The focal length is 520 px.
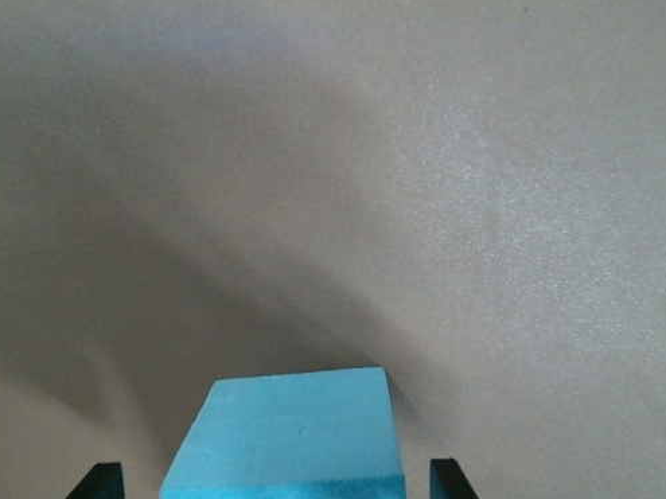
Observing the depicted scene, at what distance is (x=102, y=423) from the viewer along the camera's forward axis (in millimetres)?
180

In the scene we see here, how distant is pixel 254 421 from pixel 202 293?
4.8cm

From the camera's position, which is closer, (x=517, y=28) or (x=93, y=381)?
(x=517, y=28)

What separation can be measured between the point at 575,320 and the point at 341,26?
0.119m

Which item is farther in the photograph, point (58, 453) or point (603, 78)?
point (58, 453)

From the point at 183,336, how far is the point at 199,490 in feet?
0.217

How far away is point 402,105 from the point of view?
0.161 meters

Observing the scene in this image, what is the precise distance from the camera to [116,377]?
0.581 feet

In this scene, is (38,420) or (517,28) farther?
(38,420)

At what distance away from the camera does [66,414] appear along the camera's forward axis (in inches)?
7.08

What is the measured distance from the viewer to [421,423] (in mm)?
180

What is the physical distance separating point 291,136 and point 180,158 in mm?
35

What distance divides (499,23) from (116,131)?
0.120 metres

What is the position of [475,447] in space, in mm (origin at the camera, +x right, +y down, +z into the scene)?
(50, 70, 181)

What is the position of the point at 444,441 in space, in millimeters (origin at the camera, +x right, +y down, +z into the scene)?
(39, 68, 181)

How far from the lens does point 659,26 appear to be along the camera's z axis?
6.16 inches

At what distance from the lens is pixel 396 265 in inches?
6.68

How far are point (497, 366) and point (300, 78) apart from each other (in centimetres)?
11.3

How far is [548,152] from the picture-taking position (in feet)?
0.535

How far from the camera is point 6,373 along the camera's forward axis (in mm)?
177

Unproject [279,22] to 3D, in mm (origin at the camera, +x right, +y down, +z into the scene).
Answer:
(-16, -67, 156)
